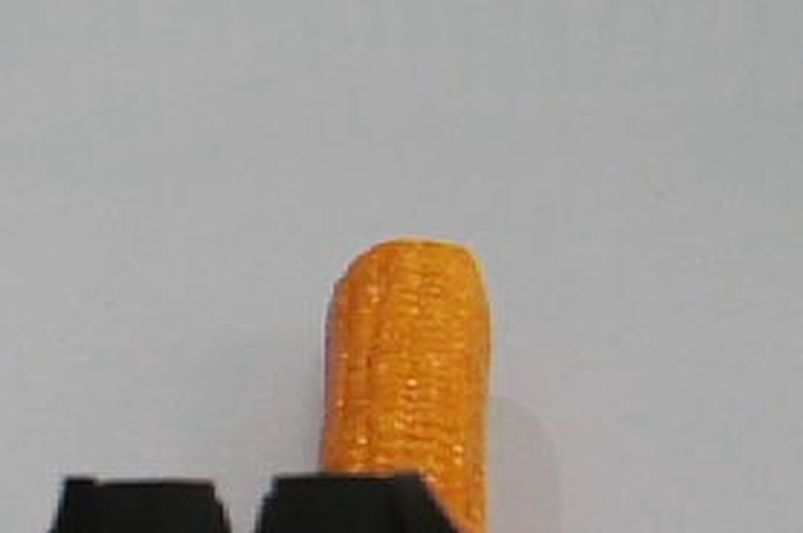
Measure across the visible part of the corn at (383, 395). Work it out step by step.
True span ≈ 3.8 cm
Edges: (326, 394), (486, 397)
Span in pixels = sqrt((486 - 326)^2 + (397 - 394)^2) = 160 px
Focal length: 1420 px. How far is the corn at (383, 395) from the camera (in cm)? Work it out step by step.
Distance from the camera = focal length * true span / span in pixels = 1420 * 3.8 / 160 = 33.7 cm
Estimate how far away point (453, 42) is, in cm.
60.3
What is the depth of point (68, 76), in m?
0.608
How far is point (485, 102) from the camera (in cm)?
54.9
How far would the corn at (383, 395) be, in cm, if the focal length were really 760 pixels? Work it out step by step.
Distance from the camera = focal length * true span / span in pixels = 760 * 3.8 / 160 = 18.1 cm
